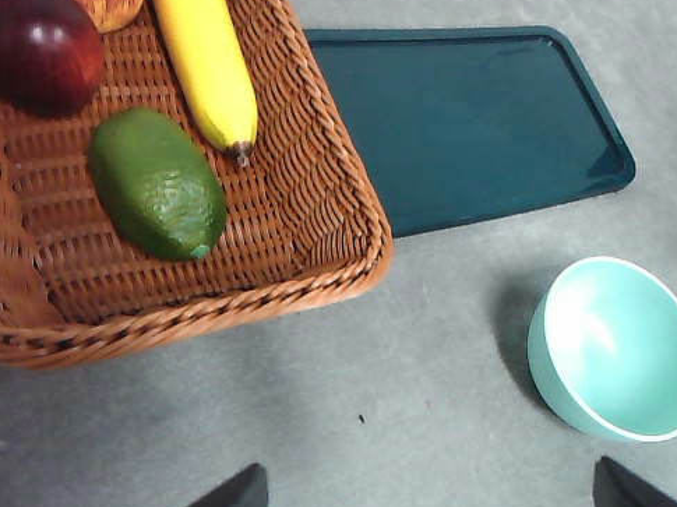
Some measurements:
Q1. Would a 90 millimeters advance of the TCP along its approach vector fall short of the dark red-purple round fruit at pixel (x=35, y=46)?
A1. Yes

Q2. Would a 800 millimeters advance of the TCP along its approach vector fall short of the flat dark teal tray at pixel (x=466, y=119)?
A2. No

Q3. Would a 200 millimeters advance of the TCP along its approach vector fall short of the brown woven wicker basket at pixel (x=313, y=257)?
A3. Yes

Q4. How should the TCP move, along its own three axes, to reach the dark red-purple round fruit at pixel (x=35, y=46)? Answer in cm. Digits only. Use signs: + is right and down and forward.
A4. (-18.9, -9.0, 22.2)

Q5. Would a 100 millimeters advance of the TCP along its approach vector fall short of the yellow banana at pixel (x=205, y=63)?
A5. Yes

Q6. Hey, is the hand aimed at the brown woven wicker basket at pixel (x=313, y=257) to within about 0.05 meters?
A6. No

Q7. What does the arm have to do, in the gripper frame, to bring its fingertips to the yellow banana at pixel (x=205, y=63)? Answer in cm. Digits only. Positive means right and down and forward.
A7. (-12.8, -8.4, 27.9)

